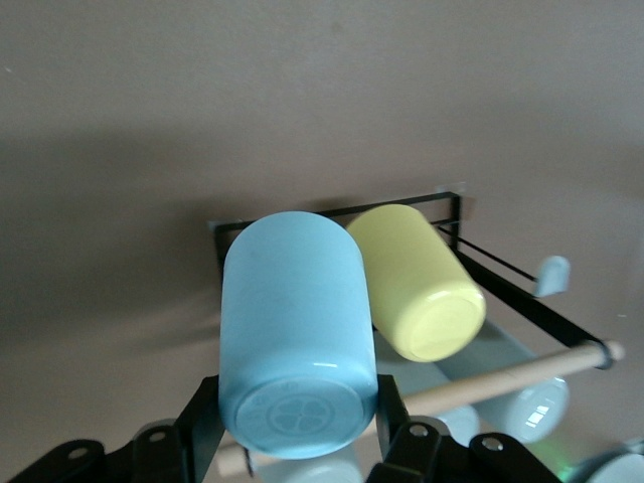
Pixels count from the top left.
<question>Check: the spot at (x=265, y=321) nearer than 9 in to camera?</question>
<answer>Yes</answer>
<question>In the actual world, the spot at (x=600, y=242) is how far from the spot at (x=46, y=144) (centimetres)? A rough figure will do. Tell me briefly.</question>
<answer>The spot at (x=600, y=242) and the spot at (x=46, y=144) sit about 57 cm from each other.</answer>
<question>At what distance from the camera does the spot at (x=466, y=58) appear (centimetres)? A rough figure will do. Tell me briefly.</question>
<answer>Seen from the camera, the spot at (x=466, y=58) lies at a depth of 34 cm.</answer>
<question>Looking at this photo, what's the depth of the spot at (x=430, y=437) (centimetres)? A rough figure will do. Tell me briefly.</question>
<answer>Relative to the camera, the spot at (x=430, y=437) sits at a depth of 11 cm.</answer>
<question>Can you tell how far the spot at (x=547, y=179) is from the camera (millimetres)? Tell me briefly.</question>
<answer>The spot at (x=547, y=179) appears at a camera distance of 412 mm.</answer>
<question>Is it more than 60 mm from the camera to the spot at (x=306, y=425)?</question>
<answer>Yes</answer>
